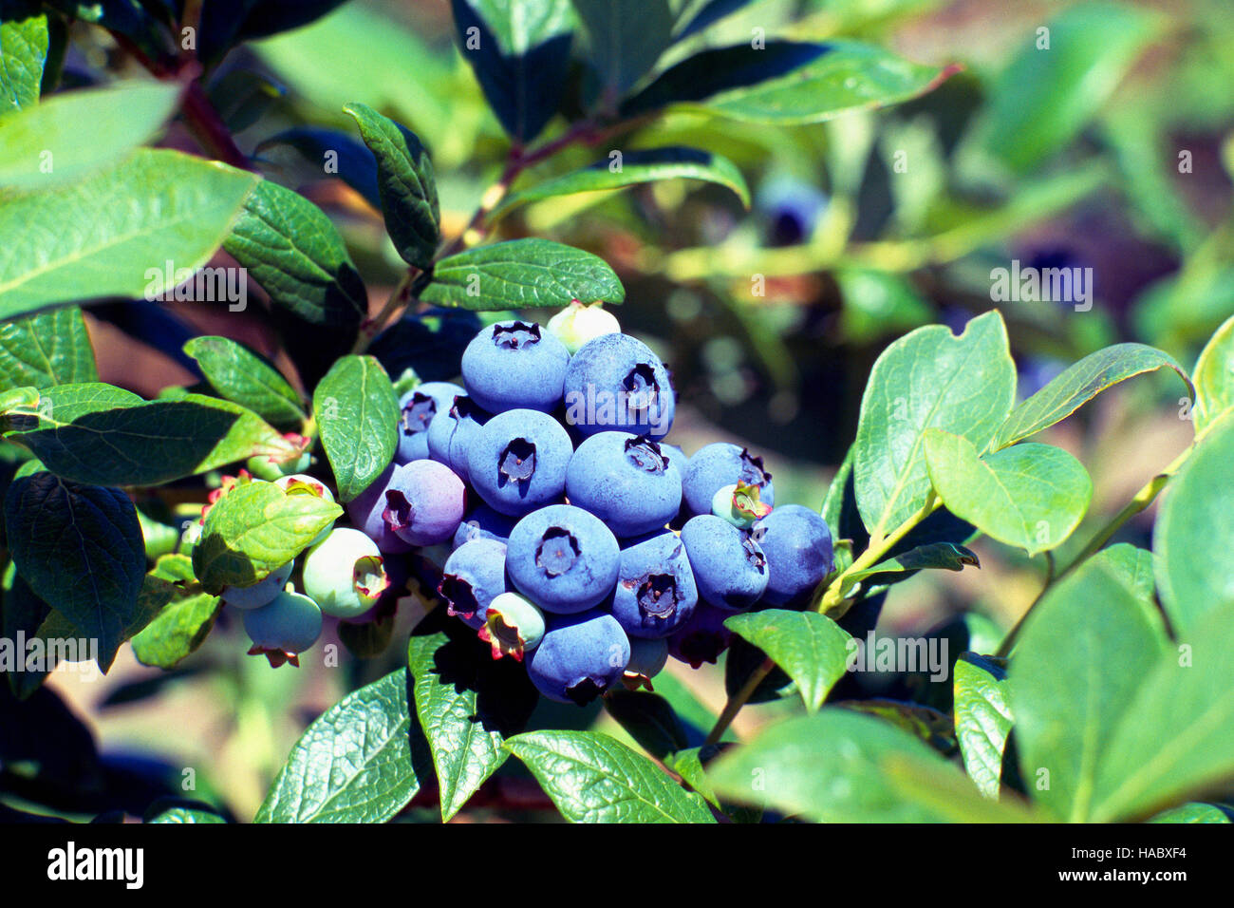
estimated depth of the cluster of blueberries seen at (566, 516) ... 17.0 centimeters
estimated depth of the glossy green leaf seen at (1077, 686) ... 13.6 centimeters
estimated depth of the spot at pixel (81, 586) ... 17.3 centimeters
